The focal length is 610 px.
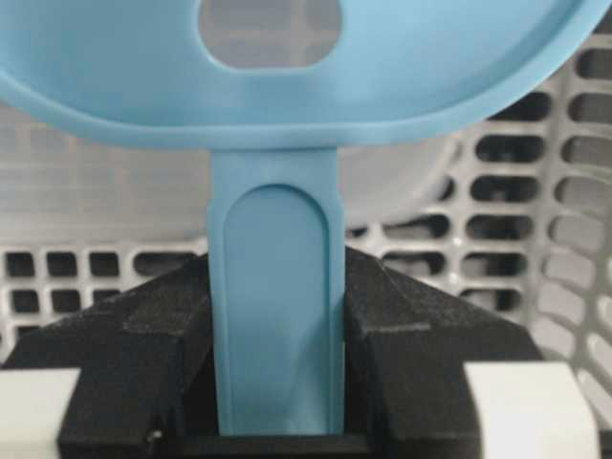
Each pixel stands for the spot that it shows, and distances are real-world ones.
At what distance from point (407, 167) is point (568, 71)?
0.194ft

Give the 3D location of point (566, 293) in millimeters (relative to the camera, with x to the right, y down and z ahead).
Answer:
(95, 24, 213)

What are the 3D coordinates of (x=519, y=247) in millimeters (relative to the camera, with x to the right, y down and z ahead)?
(78, 8, 212)

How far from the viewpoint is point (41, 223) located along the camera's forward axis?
8.11 inches

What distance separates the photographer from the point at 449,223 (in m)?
0.211

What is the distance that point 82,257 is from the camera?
210 millimetres

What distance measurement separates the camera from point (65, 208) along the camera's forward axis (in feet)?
0.672

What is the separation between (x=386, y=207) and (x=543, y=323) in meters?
0.073

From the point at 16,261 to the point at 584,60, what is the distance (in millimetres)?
204

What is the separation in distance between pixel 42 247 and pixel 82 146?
3.8 cm

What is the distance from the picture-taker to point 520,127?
7.85 inches

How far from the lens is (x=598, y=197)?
201 millimetres

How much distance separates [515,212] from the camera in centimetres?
20.9

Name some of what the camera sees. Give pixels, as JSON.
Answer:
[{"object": "thin blue handle", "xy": [275, 316]}]

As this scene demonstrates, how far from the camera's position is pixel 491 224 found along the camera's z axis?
0.215m
